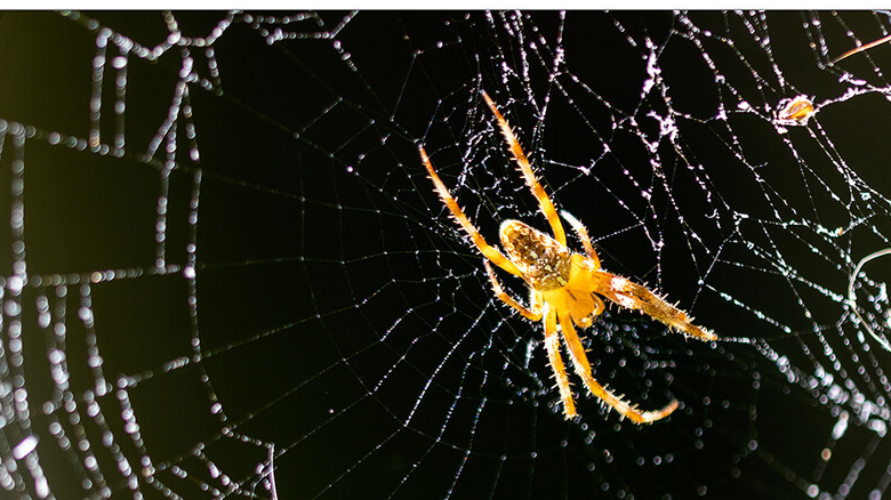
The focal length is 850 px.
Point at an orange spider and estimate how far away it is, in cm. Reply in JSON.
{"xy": [562, 284], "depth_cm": 6.6}
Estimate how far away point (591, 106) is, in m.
0.061
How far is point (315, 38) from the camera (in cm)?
6.0
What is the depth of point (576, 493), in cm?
7.2
